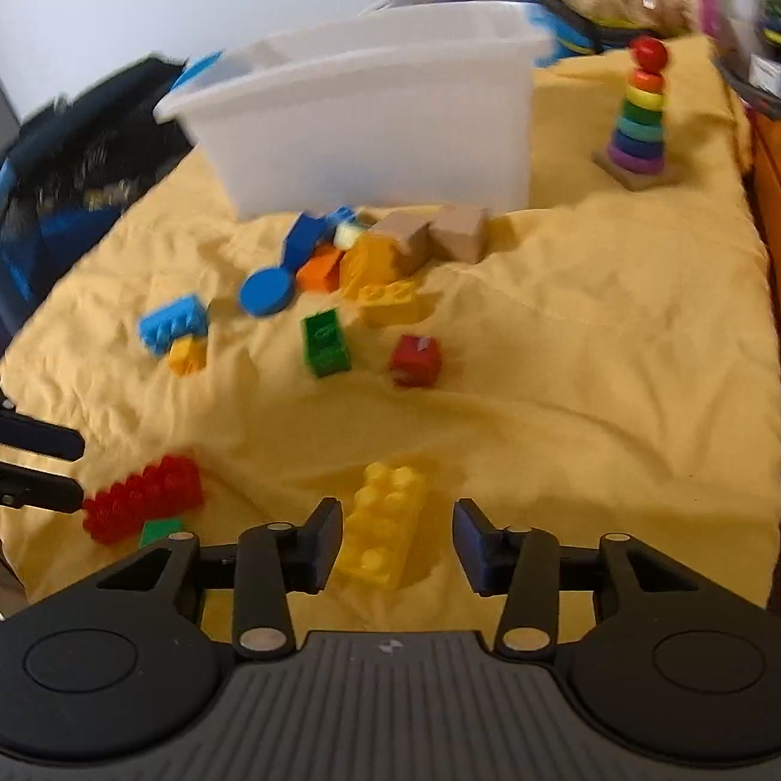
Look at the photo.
Now find how far the yellow brick at pixel [381, 522] is from the white plastic bin at pixel [366, 120].
~22.7 cm

To pick up the small red cube, how wide is it across?
~2.6 cm

Distance of the small red cube from the lens?
~21.0 cm

For the white plastic bin and the yellow brick, which is farther from the camera?
The white plastic bin

